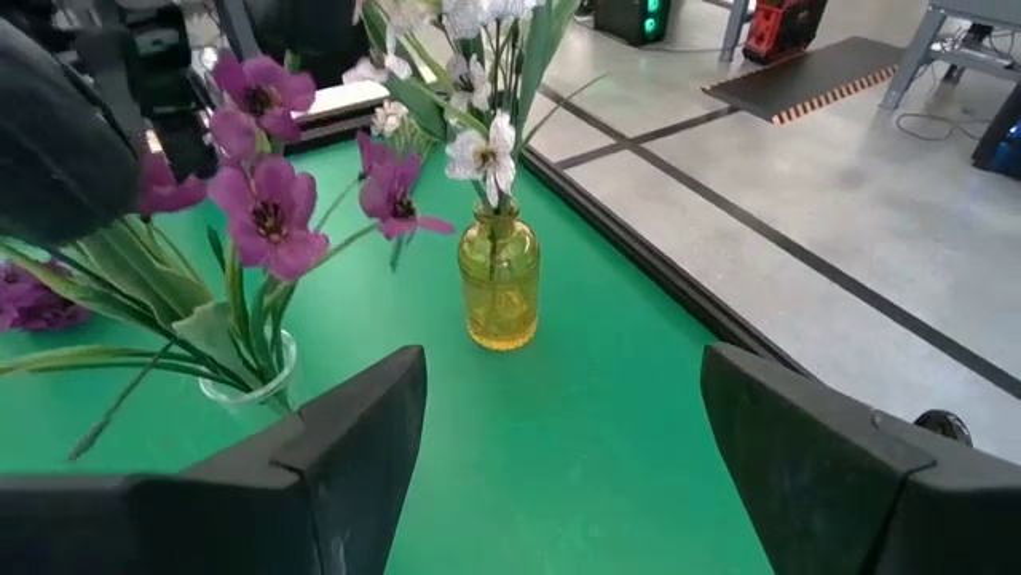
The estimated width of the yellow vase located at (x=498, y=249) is 0.060 meters.
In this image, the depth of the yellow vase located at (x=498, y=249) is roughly 0.387 meters.
